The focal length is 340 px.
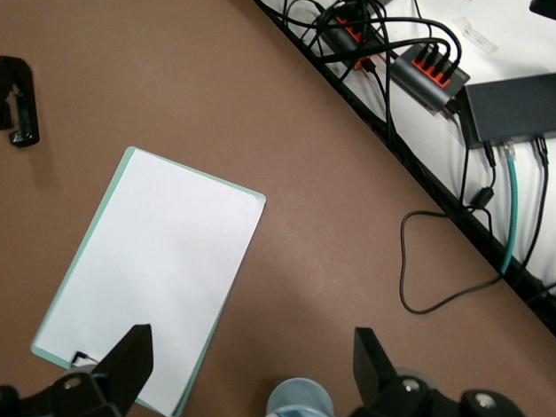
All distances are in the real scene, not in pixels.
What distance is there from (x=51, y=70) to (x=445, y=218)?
631 millimetres

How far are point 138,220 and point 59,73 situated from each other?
0.28 metres

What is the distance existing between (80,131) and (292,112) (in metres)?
0.32

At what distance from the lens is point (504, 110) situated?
17.78 inches

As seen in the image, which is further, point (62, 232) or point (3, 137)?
point (3, 137)

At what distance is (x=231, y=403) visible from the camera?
423 millimetres

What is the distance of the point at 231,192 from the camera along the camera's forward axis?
18.78 inches

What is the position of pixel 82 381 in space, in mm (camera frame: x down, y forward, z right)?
(54, 106, -61)

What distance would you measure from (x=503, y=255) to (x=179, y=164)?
1.484 feet

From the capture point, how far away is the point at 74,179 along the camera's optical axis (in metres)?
0.50

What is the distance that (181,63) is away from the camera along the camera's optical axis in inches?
20.72

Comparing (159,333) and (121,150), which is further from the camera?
(121,150)

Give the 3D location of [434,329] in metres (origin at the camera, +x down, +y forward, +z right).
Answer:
(0.151, 0.424, 0.195)

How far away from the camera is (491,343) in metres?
0.42

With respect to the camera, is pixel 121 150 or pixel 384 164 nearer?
pixel 384 164

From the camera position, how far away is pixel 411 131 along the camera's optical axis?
19.18 inches

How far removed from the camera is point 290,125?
0.49 metres

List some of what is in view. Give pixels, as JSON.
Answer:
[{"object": "blue marker", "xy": [291, 415]}]
